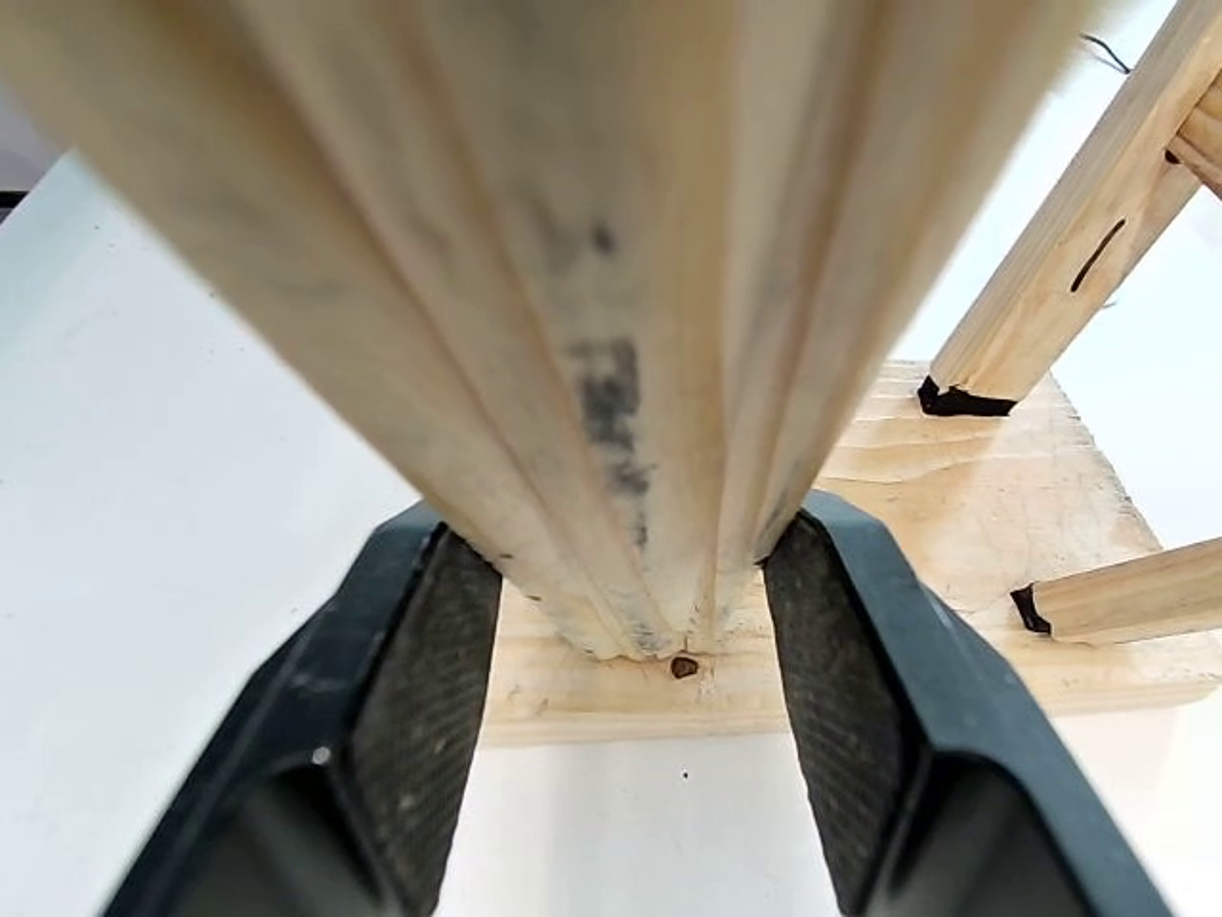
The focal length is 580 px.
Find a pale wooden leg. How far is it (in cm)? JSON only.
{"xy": [1121, 190], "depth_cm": 15.8}
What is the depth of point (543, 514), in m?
0.066
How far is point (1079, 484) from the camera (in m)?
0.197
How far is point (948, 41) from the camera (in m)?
0.034
